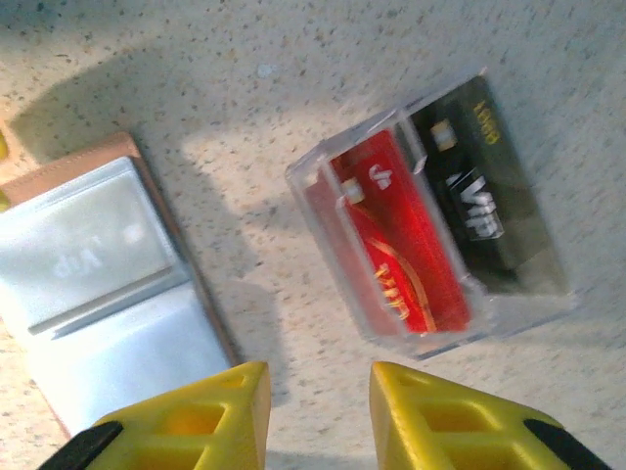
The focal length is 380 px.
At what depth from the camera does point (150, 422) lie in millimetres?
63

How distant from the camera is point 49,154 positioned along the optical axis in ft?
0.66

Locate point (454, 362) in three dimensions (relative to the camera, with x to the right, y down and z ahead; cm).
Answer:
(7.9, 7.0, 21.5)

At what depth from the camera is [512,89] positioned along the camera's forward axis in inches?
7.86

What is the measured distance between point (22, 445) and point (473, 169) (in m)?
0.28

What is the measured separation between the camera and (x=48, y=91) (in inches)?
7.74

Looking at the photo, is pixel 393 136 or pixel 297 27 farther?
pixel 297 27

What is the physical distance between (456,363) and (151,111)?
215 millimetres

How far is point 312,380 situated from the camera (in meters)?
0.21

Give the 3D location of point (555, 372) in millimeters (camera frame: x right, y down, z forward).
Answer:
(138, 76, 217)

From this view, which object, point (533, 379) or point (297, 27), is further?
point (533, 379)

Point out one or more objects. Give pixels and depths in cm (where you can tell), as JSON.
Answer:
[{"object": "red card", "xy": [401, 236], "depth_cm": 16.6}, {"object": "clear tray", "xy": [315, 168]}]

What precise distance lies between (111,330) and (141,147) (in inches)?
3.82

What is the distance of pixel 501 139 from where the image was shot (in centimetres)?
14.2

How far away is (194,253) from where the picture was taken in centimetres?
20.7

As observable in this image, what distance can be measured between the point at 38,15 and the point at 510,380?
0.32m

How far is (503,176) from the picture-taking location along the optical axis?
0.482 ft

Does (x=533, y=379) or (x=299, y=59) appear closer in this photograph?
(x=299, y=59)
